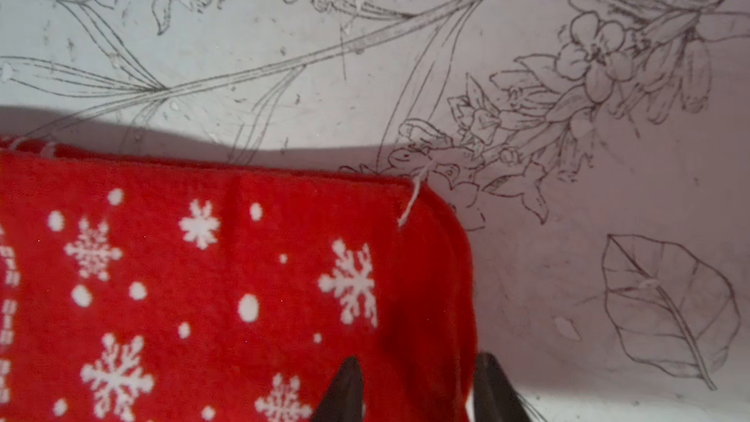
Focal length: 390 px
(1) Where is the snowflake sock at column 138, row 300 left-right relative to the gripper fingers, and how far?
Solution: Maybe 8.1 centimetres left.
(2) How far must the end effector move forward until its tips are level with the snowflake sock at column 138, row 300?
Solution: 2.0 centimetres.
